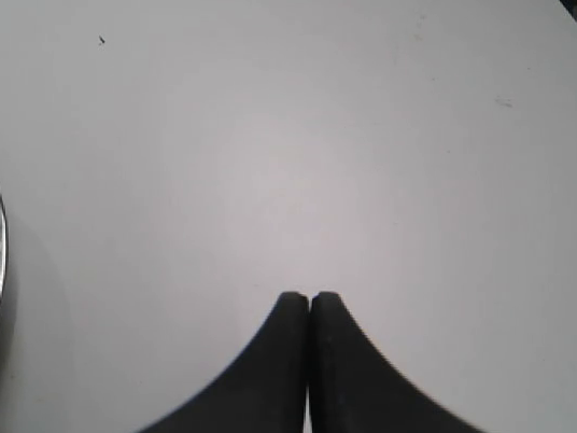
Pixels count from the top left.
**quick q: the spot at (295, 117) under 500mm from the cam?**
yes

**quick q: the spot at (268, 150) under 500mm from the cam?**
yes

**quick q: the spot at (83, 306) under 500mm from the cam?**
yes

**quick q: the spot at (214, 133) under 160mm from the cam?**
no

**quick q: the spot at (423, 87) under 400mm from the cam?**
yes

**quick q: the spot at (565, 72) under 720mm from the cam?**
yes

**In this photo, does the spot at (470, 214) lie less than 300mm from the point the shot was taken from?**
yes

